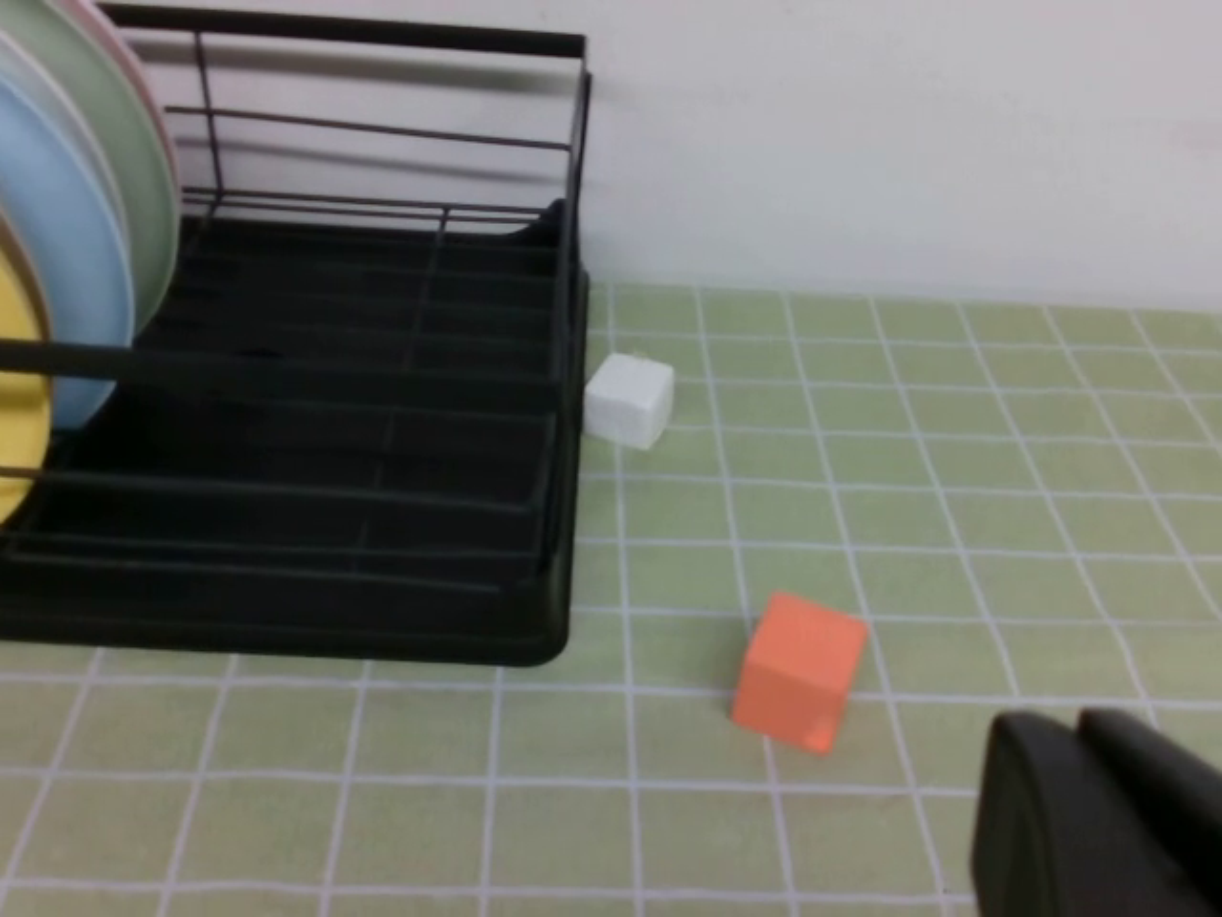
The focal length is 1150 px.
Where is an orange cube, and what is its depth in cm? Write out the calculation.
Location: (800, 671)
Edges: (774, 737), (821, 606)
Size in the image = √((821 - 774)² + (737 - 606)²) = 139 px
Real size ≈ 5.3 cm
Depth = focal length × real size / size in the image = 1150 × 5.3 / 139 = 43.8 cm
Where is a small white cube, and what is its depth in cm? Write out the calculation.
Location: (629, 400)
Edges: (584, 389), (672, 411)
Size in the image = √((672 - 584)² + (411 - 389)²) = 91 px
Real size ≈ 4.6 cm
Depth = focal length × real size / size in the image = 1150 × 4.6 / 91 = 58.1 cm
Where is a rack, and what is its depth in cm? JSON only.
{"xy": [344, 31], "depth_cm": 62.1}
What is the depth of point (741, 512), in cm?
54.3
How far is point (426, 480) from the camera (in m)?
0.53
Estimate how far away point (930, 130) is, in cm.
67.3
